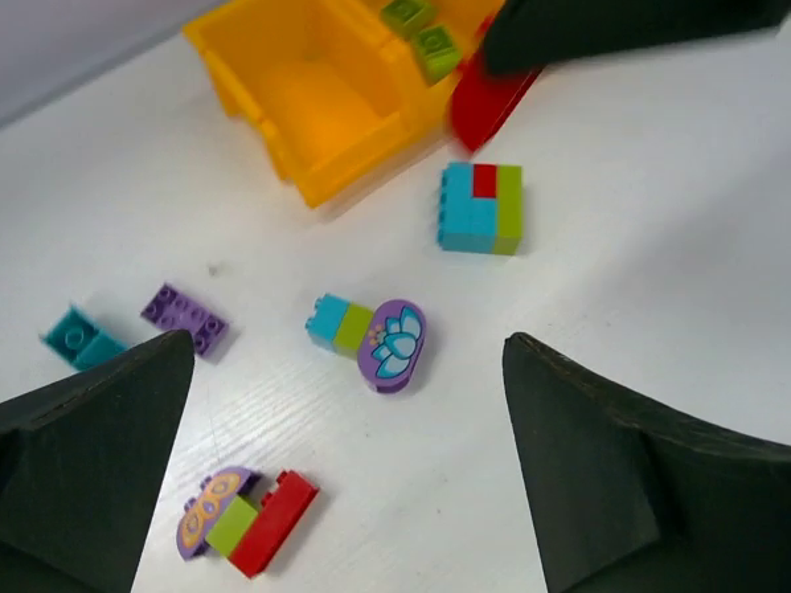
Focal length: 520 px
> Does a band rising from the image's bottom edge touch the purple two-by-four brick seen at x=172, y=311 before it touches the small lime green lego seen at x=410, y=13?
yes
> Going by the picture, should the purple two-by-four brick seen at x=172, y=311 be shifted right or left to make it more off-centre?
left
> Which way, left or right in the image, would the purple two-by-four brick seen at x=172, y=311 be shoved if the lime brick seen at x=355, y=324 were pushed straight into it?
left
